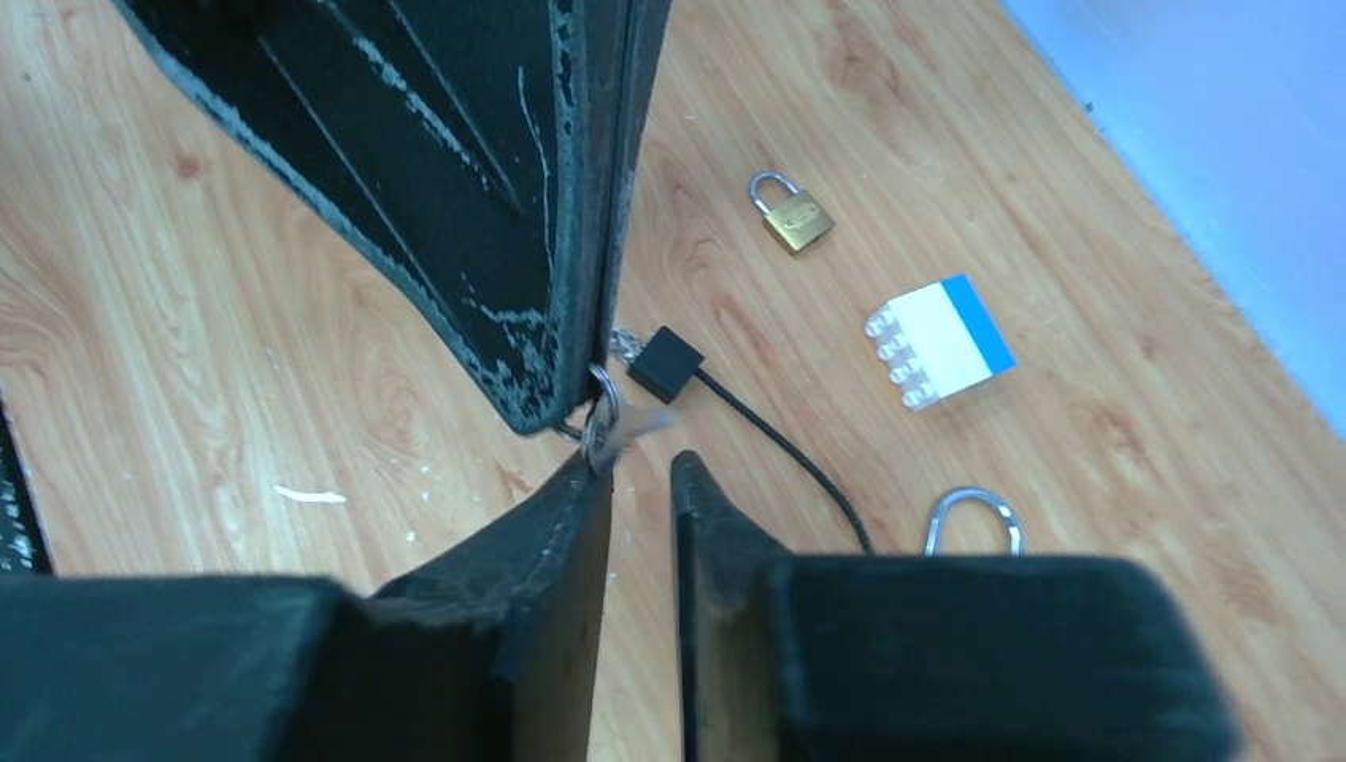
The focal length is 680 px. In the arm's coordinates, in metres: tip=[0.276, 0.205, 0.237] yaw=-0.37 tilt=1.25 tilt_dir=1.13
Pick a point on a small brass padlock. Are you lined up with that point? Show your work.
Small brass padlock: pixel (797, 221)
Spot straight below the gripper: (576, 562)
Gap right in the picture ~ 0.129 m
Gap up in the picture ~ 0.210 m
Picture right, in the arm's axes = (cos(yaw), sin(yaw)) = (cos(-0.37), sin(-0.37)) = (0.932, -0.362)
Picture up, in the arm's axes = (-sin(yaw), cos(yaw)) = (0.362, 0.932)
Move = gap right * picture right + gap up * picture up = 0.129 * (0.932, -0.362) + 0.210 * (0.362, 0.932) = (0.196, 0.149) m
Target = tip + move = (0.276, 0.205) + (0.196, 0.149) = (0.472, 0.354) m
Distance to move = sqrt(0.196**2 + 0.149**2) = 0.246 m
Lined up (within 0.02 m)? 0.246 >= 0.02, so no
